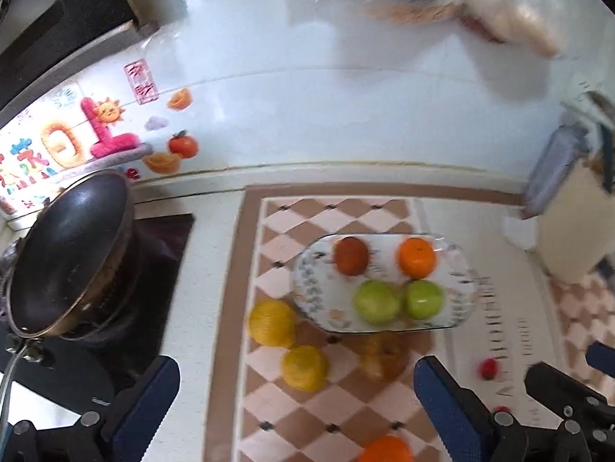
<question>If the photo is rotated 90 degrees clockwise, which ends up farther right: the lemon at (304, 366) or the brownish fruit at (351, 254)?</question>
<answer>the brownish fruit</answer>
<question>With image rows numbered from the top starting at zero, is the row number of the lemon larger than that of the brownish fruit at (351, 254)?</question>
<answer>yes</answer>
